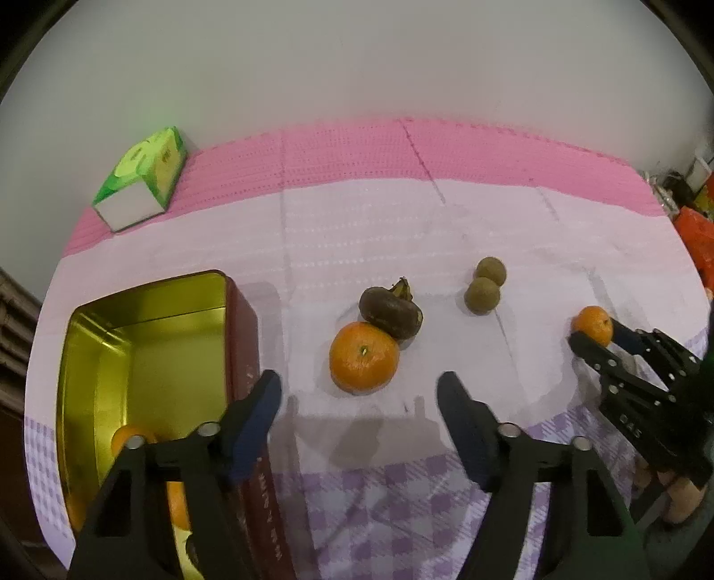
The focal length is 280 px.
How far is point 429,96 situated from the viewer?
29.2 cm

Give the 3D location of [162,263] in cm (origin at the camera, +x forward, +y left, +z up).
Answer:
(21.5, 18.6, 3.8)

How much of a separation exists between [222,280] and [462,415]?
147mm

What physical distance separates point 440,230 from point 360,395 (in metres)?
0.153

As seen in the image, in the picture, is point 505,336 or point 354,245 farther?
point 354,245

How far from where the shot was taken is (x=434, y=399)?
0.532 feet

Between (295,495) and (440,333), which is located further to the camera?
(440,333)

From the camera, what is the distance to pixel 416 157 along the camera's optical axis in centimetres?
28.1

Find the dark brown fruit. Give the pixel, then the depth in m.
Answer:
[392,317], 0.154 m

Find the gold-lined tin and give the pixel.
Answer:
(89,338)

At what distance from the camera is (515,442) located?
0.065 metres

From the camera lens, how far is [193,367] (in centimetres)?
16.7

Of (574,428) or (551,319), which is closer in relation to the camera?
(574,428)

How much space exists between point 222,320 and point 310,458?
0.372 feet

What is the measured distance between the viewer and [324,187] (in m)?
0.253

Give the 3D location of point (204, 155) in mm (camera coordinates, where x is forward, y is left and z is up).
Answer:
(301, 214, 206)

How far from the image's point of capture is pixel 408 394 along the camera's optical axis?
16.4 centimetres

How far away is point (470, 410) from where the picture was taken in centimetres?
8.3

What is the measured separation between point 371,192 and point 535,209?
185mm
